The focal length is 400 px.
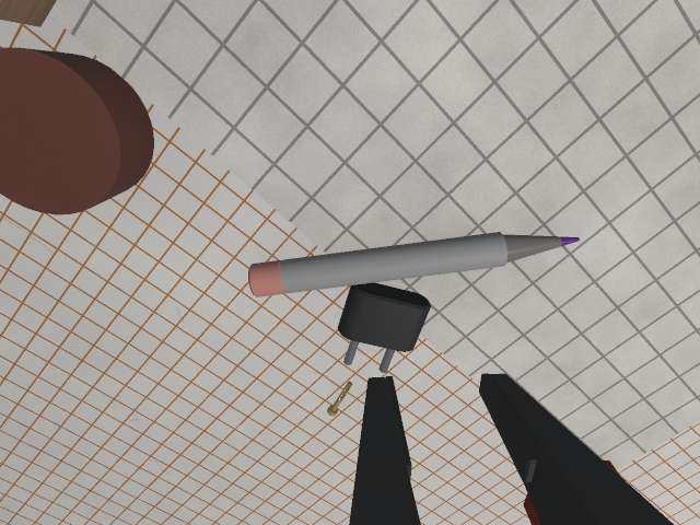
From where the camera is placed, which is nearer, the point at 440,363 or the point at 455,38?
the point at 455,38

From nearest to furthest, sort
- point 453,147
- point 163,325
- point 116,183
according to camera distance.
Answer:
point 116,183, point 453,147, point 163,325

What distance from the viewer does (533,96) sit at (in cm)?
16.4

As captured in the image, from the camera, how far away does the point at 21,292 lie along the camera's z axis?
0.651 feet

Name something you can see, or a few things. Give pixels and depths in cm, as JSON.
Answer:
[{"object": "cylinder", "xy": [68, 131], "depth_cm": 14.1}, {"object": "bolt", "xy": [334, 408], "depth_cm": 22.6}, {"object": "marker", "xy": [396, 261], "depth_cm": 17.7}, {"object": "charger", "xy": [382, 319], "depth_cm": 18.8}]

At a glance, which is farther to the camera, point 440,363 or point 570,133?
point 440,363

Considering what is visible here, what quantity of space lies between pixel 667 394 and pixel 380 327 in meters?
0.18

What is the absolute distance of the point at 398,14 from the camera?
0.498ft

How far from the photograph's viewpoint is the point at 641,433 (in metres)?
0.24

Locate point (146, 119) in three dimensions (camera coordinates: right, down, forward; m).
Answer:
(-0.083, -0.058, 0.163)

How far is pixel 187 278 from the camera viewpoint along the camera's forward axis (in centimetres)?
19.7

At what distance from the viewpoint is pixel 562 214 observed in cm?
18.5

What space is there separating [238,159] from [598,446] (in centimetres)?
26.4

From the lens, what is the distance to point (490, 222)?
186mm

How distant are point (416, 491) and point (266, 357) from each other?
0.14 metres

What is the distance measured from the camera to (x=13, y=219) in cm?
18.3

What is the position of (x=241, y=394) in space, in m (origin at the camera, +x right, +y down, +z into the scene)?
(-0.061, 0.074, 0.226)

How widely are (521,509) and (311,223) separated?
242mm
